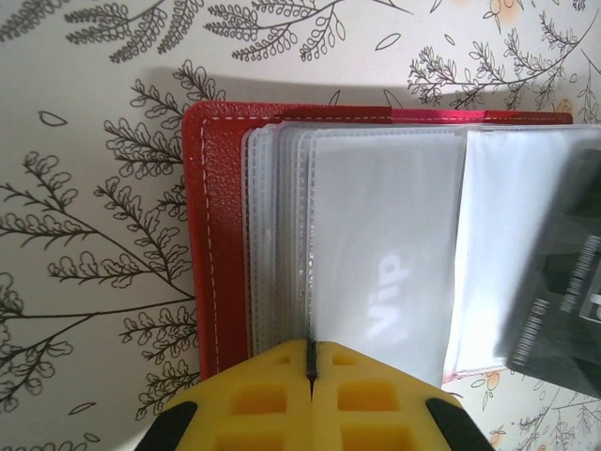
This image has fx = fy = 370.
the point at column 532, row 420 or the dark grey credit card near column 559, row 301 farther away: The point at column 532, row 420
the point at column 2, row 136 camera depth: 64 mm
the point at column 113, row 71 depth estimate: 71 mm
